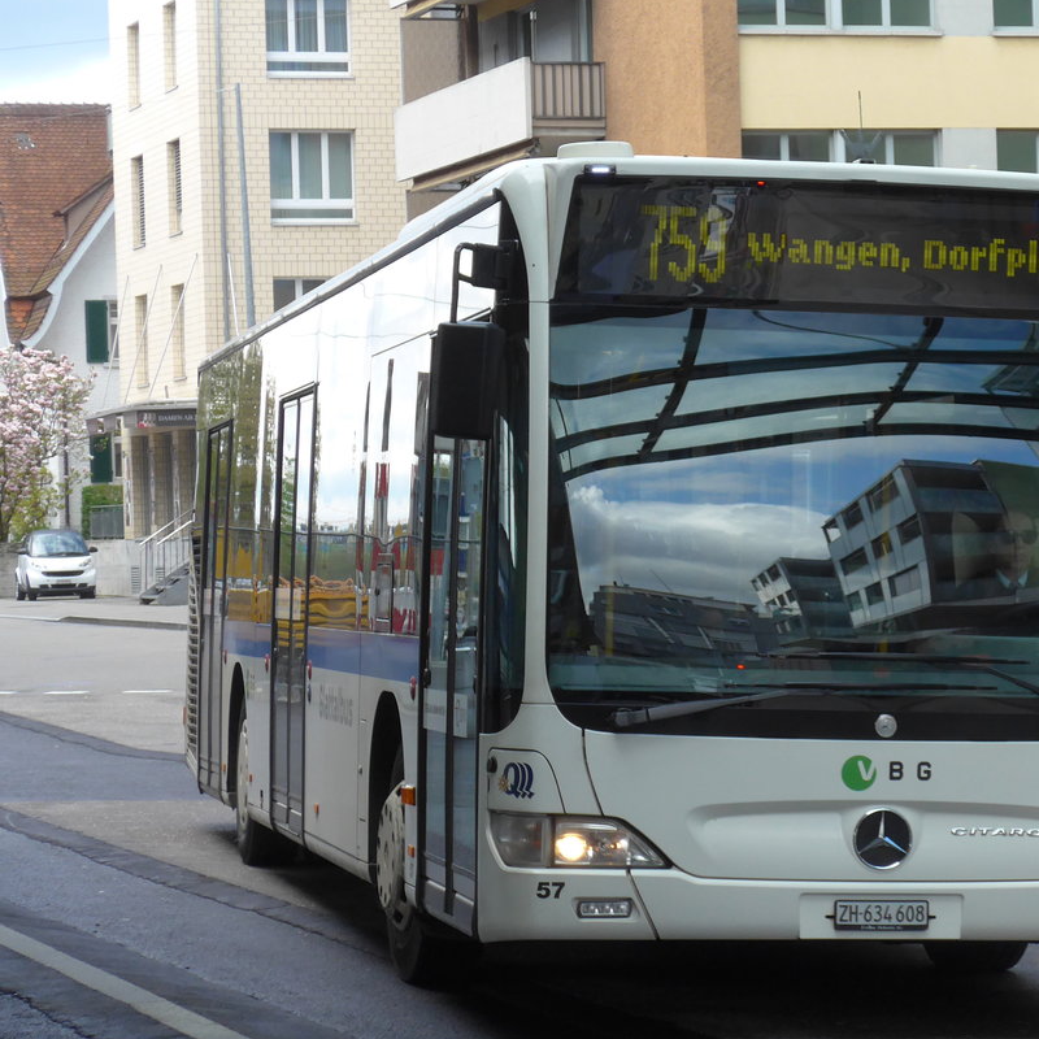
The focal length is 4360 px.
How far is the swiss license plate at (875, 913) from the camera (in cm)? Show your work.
Endpoints: (833, 915), (930, 915)
True size: about 31.6 cm
Apparent size = 930 - 833 = 97 px
Distance = focal length * true size / apparent size = 4360 * 31.6 / 97 = 1420.4 cm
